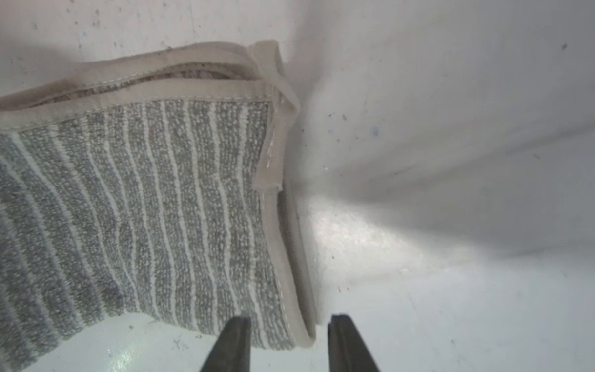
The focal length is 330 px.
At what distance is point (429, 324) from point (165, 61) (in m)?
0.136

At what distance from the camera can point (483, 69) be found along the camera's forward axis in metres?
0.096

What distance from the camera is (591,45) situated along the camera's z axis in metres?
0.085

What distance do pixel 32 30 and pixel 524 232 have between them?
23.0cm

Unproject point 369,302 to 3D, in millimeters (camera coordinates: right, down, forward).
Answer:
(29, 42, 137)

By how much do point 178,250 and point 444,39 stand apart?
13.1 centimetres

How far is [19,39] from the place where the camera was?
0.163 meters

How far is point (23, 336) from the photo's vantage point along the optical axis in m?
0.160

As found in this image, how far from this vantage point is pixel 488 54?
0.094 metres

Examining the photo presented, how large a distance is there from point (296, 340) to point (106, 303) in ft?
0.341

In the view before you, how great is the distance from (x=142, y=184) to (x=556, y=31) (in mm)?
155

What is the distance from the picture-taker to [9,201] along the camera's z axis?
0.147m

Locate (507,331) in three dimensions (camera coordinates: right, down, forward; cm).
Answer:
(7.3, 4.6, 12.0)

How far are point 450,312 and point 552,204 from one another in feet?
0.163

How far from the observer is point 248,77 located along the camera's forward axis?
11.7cm

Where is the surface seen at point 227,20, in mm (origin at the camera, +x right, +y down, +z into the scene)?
(-27, -59, 119)

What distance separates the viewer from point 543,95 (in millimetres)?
93

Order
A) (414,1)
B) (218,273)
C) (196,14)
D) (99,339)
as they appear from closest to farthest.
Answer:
(414,1), (196,14), (218,273), (99,339)

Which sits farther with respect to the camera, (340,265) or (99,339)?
(99,339)

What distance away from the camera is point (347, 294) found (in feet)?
0.458

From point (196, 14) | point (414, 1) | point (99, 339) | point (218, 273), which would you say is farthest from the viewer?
point (99, 339)

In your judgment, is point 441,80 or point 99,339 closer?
point 441,80
